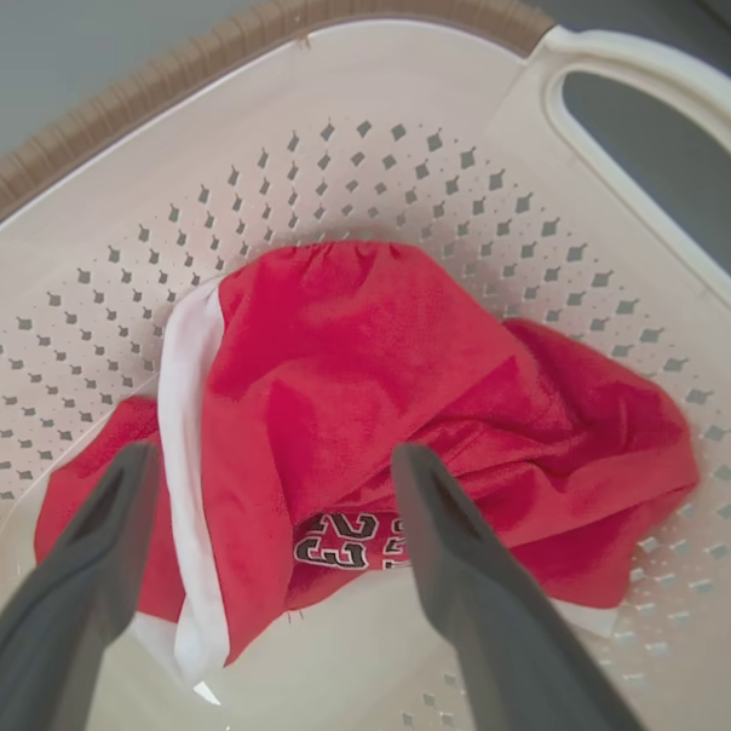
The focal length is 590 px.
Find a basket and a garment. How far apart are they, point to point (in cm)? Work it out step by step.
Basket: pixel (356, 116), depth ≈ 20.3 cm
Garment: pixel (334, 355), depth ≈ 22.6 cm
Gap across the image ≈ 8.1 cm
Depth gap = 22.6 - 20.3 = 2.3 cm
Total distance = √(gap across the image² + depth gap²) = √(8.1² + 2.3²) = 8.4 cm
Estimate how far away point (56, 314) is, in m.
0.20
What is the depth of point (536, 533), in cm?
20.4
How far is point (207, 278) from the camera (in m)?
0.26
